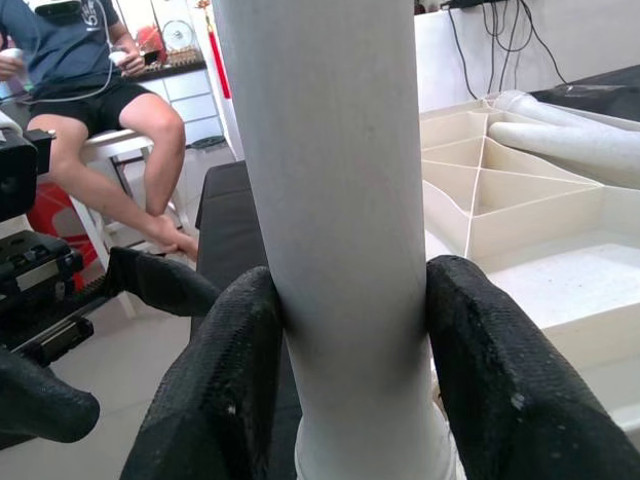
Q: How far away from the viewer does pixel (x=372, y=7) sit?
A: About 6.5 centimetres.
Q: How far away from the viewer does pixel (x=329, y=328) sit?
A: About 8.5 centimetres.
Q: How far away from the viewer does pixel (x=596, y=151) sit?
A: About 33.1 centimetres.
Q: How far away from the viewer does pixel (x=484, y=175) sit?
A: About 35.0 centimetres.
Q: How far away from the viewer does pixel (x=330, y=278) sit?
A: About 7.9 centimetres.
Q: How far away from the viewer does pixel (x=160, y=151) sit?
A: About 127.6 centimetres.
